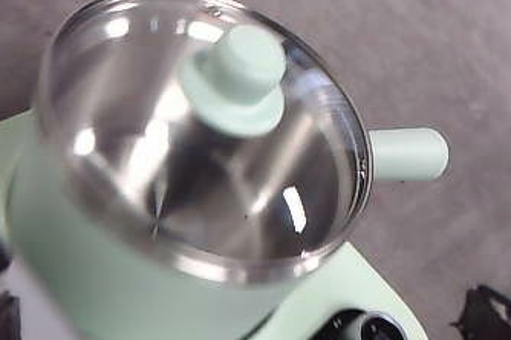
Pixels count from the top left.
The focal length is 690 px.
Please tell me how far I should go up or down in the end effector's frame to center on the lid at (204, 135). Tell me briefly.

You'd move 3cm down.

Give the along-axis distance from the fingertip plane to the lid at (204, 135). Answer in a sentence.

Only counting the approach direction, the lid at (204, 135) is forward of the fingertip plane by 18cm.

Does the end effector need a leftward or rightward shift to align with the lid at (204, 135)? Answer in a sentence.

The side of the gripper that the lid at (204, 135) is on is the left.

